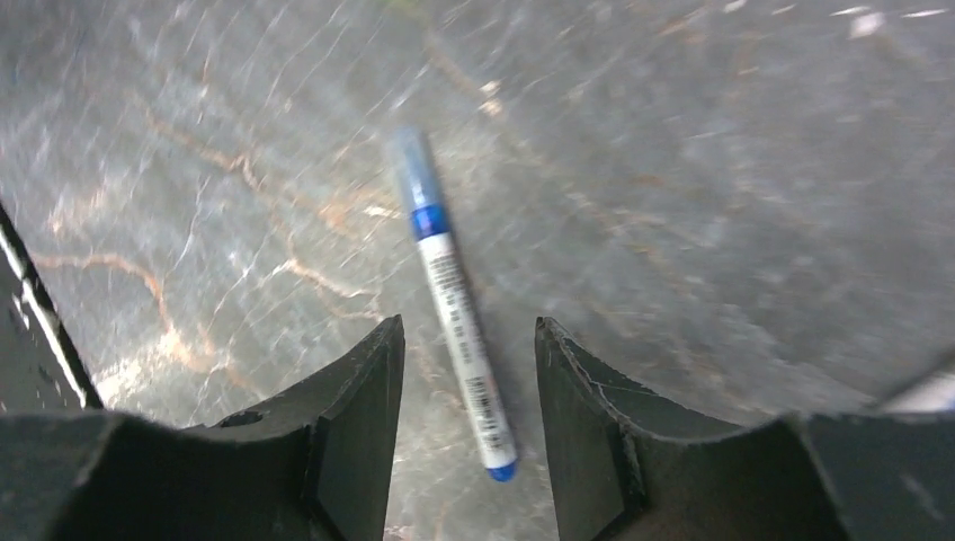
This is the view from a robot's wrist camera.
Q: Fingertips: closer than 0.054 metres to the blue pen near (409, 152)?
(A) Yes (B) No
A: B
